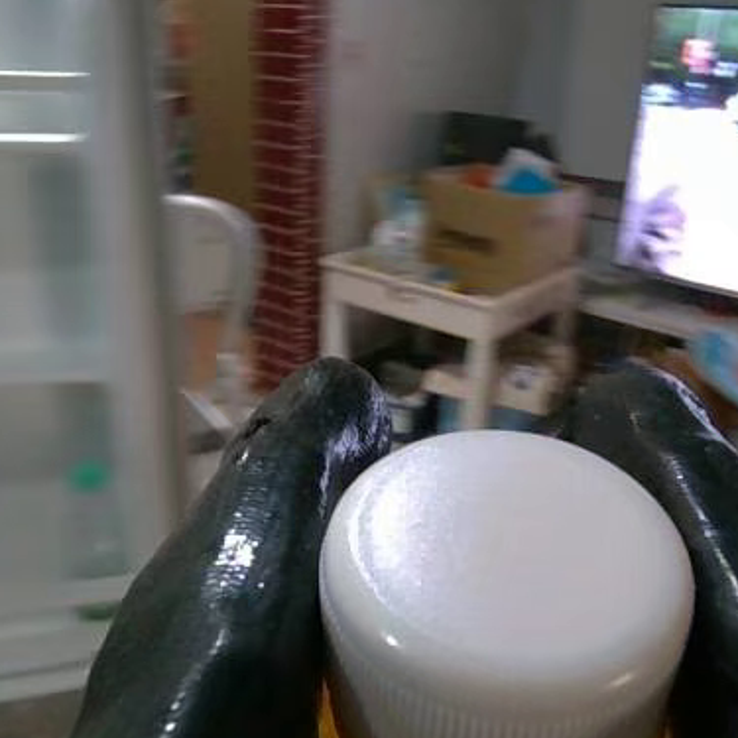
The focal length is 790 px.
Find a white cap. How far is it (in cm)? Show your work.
Pixel: (508, 585)
Endpoints: (324, 603), (676, 665)
Size in the image = √((676 - 324)² + (665 - 603)²) = 357 px
Physical size ≈ 2.7 cm
Depth = focal length · physical size / size in the image = 790 · 2.7 / 357 = 6.0 cm
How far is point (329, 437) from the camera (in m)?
0.08
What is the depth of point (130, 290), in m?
0.70
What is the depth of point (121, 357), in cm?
71.4
